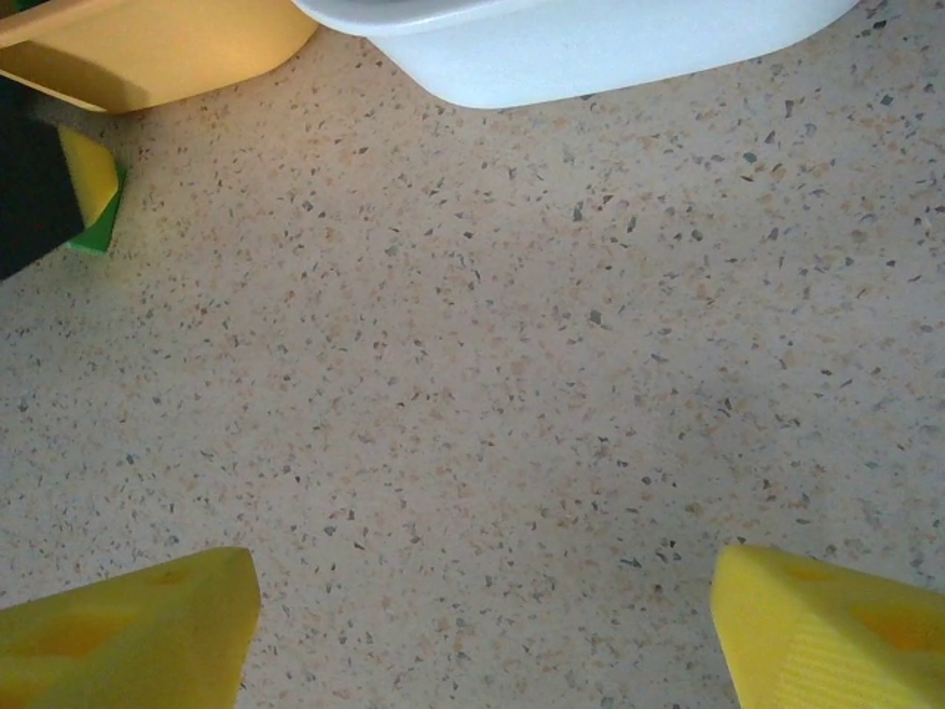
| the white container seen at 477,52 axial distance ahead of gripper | 82 mm |
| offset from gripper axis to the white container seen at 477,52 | left 1 mm, then up 77 mm |
